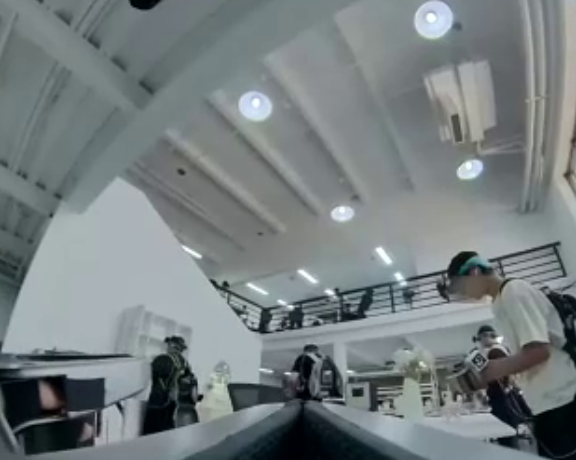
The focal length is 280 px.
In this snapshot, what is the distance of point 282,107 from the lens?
5680 millimetres

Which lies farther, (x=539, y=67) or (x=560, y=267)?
(x=560, y=267)

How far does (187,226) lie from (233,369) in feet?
17.493

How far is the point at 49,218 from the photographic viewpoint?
264.6 cm

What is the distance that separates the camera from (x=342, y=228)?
26.209 ft

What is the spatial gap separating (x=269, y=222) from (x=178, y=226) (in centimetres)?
290.9

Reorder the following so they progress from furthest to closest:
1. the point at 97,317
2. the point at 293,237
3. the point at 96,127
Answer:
the point at 293,237 → the point at 97,317 → the point at 96,127

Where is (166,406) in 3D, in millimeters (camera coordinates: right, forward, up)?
(-1253, 2399, -1732)

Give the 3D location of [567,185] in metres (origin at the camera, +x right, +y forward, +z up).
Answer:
(5.365, 4.060, 1.067)

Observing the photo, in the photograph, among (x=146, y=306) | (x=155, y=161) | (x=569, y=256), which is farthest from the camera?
(x=155, y=161)

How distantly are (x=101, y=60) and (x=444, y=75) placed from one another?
14.710 feet

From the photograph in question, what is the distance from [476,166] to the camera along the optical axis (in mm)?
4897

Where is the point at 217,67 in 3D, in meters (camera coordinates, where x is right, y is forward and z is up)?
(-0.378, 1.412, 0.861)

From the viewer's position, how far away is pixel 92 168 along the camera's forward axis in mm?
2059

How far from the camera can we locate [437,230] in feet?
21.065

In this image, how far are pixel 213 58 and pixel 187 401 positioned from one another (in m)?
2.950

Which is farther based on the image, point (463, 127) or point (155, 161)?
point (155, 161)

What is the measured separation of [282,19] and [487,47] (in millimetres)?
4671

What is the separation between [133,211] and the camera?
3.937 meters

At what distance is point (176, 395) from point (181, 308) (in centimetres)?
183.6

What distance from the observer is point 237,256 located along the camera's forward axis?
9.774 meters

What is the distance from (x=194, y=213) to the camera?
320.77 inches
